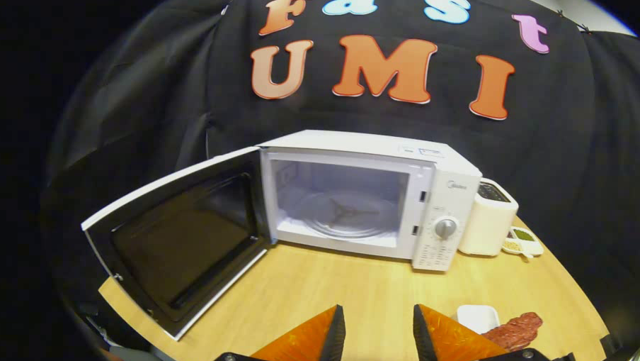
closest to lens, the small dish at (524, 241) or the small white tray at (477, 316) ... the small white tray
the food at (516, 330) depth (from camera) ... 0.141 m
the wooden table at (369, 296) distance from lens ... 0.340 m
